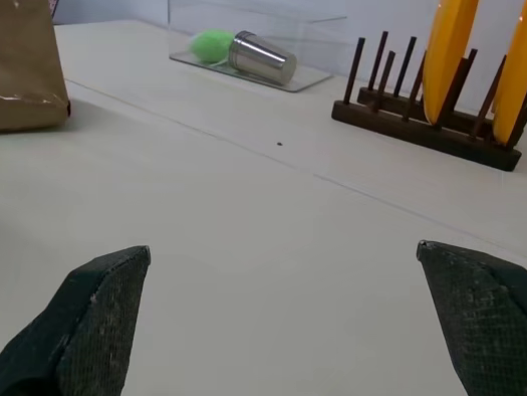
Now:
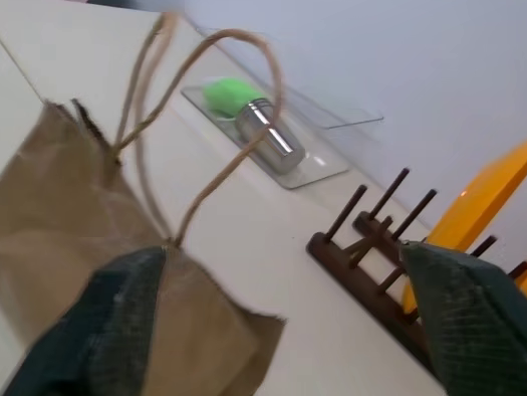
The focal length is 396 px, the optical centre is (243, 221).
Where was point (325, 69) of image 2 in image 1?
[281, 6]
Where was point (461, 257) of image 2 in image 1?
on the gripper
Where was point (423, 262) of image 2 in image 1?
on the gripper
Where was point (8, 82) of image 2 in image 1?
hidden
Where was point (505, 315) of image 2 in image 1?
on the gripper
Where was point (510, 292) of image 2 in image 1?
on the gripper
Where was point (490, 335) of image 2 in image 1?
on the gripper
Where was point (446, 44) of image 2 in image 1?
out of view
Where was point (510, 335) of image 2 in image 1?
on the gripper
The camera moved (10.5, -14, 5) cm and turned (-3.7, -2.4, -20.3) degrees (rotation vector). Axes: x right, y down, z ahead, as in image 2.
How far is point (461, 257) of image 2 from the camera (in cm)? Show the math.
In image 1: it moves with the camera, so can't triangulate
Depth ≈ 8.5 cm
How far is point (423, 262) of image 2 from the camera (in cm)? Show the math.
In image 1: it moves with the camera, so can't triangulate
Depth ≈ 9.5 cm
